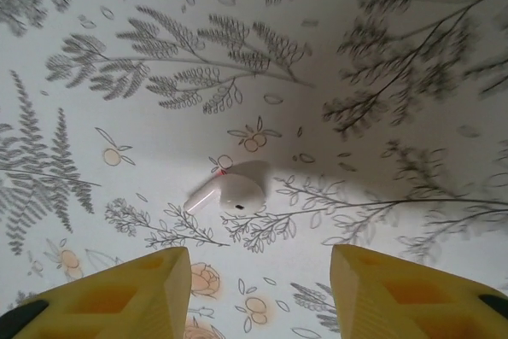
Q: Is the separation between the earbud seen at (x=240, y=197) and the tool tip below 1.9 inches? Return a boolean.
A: true
